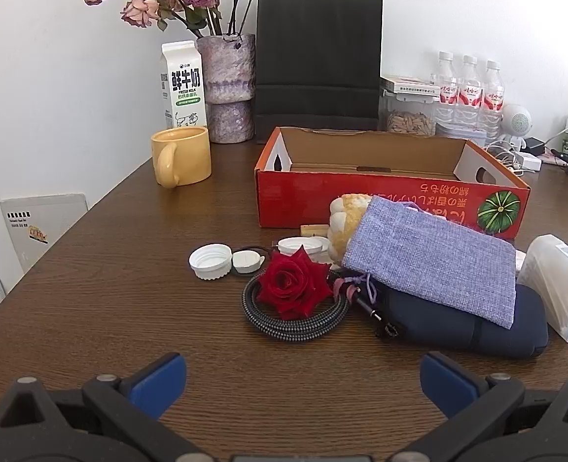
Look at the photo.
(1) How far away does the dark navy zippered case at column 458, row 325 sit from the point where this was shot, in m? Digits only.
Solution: 0.239
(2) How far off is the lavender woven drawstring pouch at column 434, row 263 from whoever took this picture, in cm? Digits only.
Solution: 27.3
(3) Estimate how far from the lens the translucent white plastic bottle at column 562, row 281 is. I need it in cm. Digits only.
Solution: 24.4
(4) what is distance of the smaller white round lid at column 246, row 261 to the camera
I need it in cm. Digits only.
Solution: 35.0
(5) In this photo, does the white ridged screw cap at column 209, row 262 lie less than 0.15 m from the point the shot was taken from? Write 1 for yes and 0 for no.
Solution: 0
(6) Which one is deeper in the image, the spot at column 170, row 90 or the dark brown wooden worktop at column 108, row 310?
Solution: spot at column 170, row 90
